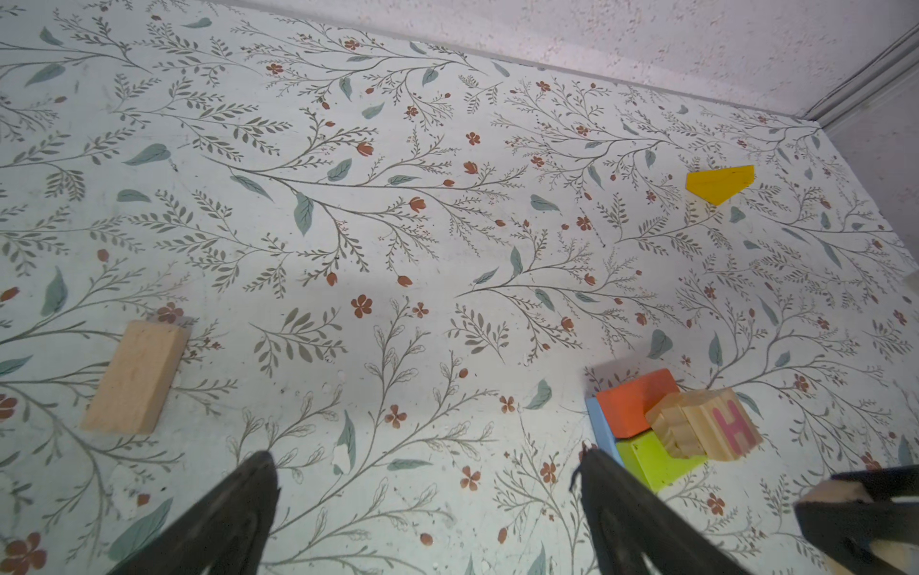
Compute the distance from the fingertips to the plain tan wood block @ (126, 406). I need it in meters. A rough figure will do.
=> The fingertips are 0.19 meters from the plain tan wood block @ (126, 406).
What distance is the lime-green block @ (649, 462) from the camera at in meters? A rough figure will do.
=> 0.21 meters or so.
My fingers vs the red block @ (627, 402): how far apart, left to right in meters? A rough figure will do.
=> Should be 0.14 meters right.
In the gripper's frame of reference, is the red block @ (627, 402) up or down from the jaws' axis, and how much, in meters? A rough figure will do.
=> The TCP, moving up or down in gripper coordinates to center on the red block @ (627, 402), needs to go 0.08 meters down.
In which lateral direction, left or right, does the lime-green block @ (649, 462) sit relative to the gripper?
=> It's right for the lime-green block @ (649, 462).
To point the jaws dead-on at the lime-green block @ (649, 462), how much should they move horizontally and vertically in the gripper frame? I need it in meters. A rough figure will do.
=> The sideways and vertical offset from the gripper's axis to the lime-green block @ (649, 462) is 0.15 meters right and 0.11 meters down.
